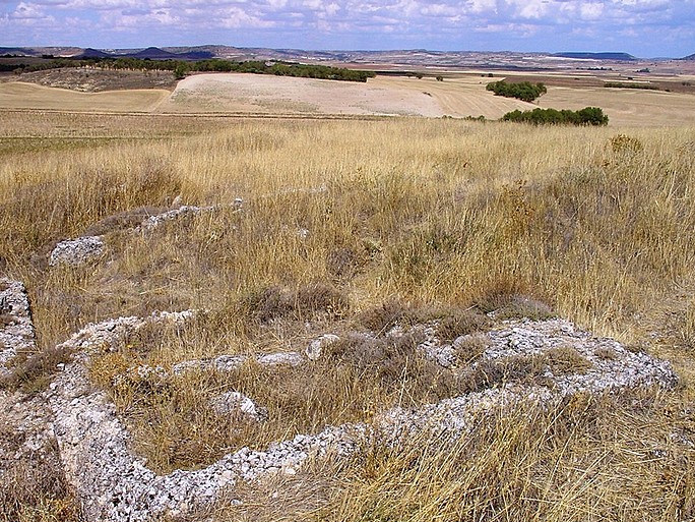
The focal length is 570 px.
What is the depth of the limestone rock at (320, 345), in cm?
493.0
